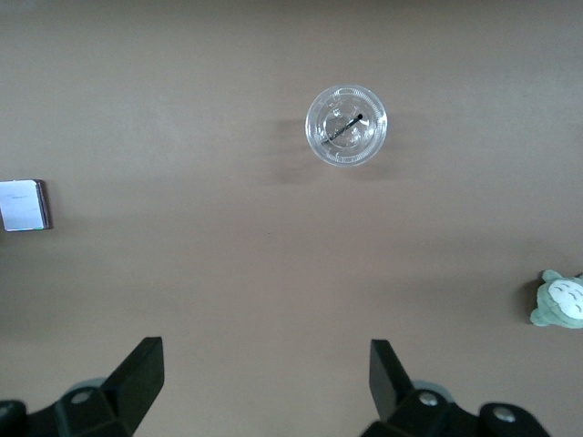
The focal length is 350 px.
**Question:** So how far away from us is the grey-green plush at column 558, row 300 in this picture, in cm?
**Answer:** 52.2cm

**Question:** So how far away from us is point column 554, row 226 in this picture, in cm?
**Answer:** 56.5cm

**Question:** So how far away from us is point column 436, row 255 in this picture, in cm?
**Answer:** 58.4cm

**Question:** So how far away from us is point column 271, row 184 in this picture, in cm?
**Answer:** 58.2cm

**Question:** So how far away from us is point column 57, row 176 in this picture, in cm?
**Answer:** 60.3cm

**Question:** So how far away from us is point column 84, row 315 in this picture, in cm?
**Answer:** 64.0cm

